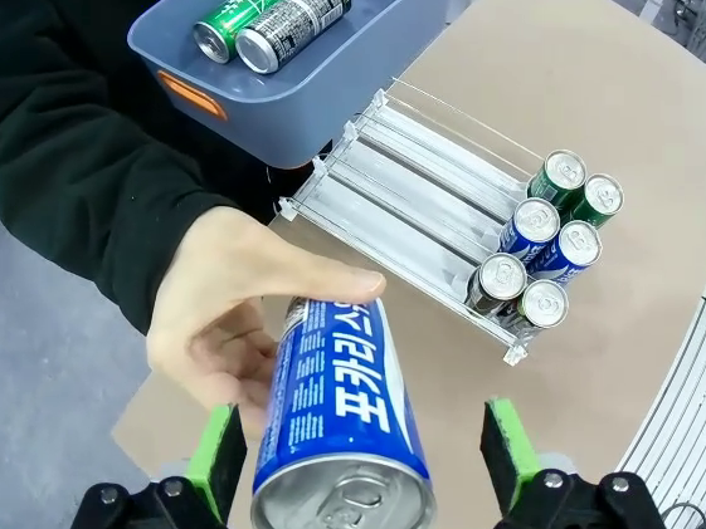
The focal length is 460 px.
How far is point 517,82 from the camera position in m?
0.668

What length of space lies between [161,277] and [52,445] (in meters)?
1.750

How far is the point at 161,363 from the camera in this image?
21.8 cm

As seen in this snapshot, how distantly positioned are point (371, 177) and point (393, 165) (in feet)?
0.120

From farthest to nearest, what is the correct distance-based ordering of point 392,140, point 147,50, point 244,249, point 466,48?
point 466,48, point 392,140, point 147,50, point 244,249

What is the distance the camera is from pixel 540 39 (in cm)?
69.3

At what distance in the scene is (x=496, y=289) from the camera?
0.460 meters

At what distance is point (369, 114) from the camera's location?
66.0 cm

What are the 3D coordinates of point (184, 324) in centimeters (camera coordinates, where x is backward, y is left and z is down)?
(-21.5, 8.4, 3.0)

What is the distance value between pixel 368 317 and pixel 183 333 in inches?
3.83

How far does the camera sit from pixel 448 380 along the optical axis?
0.555 metres

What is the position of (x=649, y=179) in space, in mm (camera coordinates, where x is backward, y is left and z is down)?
(-606, -473, -138)

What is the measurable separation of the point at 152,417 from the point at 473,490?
444 mm

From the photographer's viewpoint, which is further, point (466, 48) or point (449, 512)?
point (466, 48)

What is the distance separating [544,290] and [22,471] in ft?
6.607

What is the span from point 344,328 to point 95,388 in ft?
5.517

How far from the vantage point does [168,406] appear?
57.1cm

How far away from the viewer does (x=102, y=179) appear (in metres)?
0.253

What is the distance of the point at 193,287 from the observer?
8.44 inches

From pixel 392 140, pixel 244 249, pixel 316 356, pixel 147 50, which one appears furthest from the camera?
pixel 392 140

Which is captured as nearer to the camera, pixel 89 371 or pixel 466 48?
pixel 466 48

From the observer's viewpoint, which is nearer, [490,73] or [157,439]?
[157,439]

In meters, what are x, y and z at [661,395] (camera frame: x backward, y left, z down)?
(-0.638, -0.538, 0.229)
